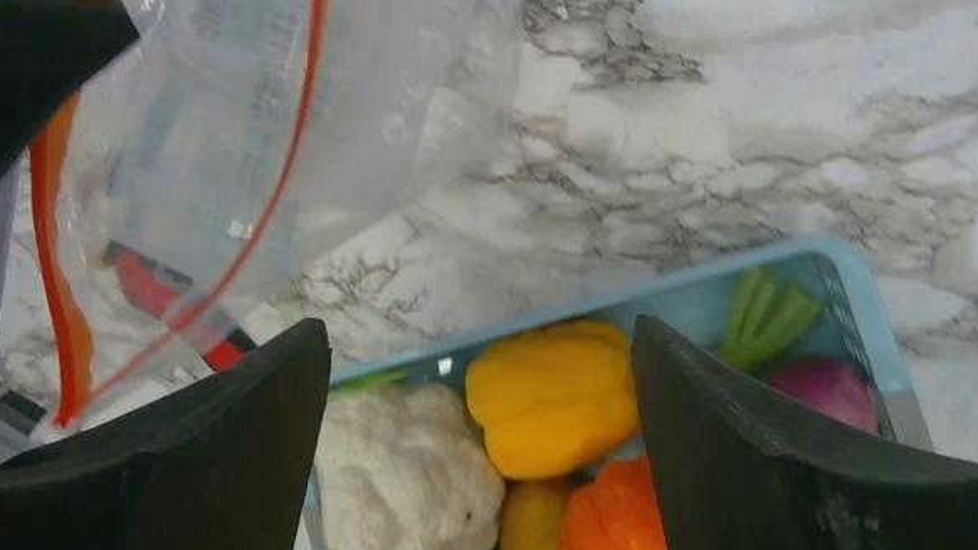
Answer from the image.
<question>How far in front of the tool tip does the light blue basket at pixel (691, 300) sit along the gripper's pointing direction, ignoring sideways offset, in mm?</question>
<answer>117 millimetres</answer>
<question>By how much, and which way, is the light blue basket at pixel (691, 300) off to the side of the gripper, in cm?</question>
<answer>10.3 centimetres to the right</answer>
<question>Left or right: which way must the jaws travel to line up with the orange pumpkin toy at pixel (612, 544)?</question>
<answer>right</answer>
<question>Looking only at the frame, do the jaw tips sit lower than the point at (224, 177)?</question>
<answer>yes</answer>
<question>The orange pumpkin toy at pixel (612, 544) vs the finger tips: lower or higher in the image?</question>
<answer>lower</answer>
